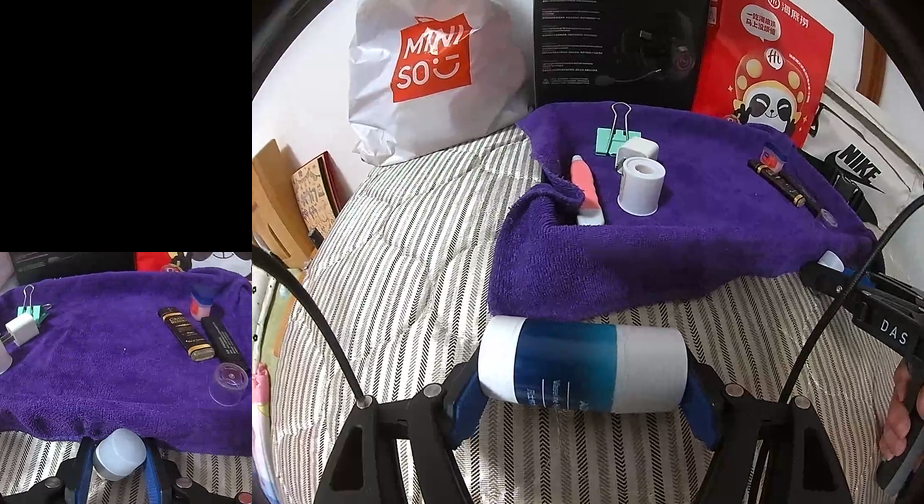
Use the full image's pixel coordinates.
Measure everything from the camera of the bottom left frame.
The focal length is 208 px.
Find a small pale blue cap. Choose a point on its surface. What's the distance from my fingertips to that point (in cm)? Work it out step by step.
Where the fingertips would meet: at (120, 447), depth ~ 12.9 cm
Small pale blue cap: at (119, 458), depth ~ 9.8 cm
Forward = object depth - fingertip depth = 9.8 - 12.9 = -3.1 cm
Right of the fingertips ~ 0.0 cm
Down from the fingertips ~ -0.3 cm
Straight-line distance = sqrt(forward**2 + right**2 + down**2) = sqrt((-3.1)**2 + 0.0**2 + (-0.3)**2) = 3.1 cm
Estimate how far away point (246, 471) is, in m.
0.103
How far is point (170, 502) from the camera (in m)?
0.069
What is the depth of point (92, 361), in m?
0.177
